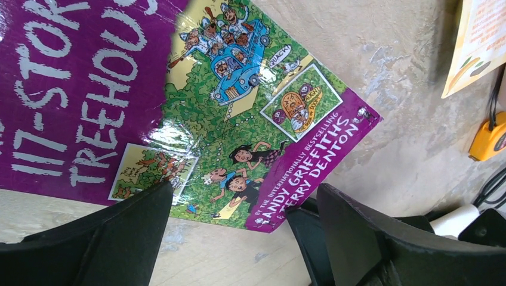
**Question:** How far left or right of the fingertips is the booklet at (x=162, y=92)? Measure in cm.
**Answer:** left 3.6

**Question:** depth of the booklet at (x=162, y=92)
Measure in cm. Digits only.
**Answer:** 11.9

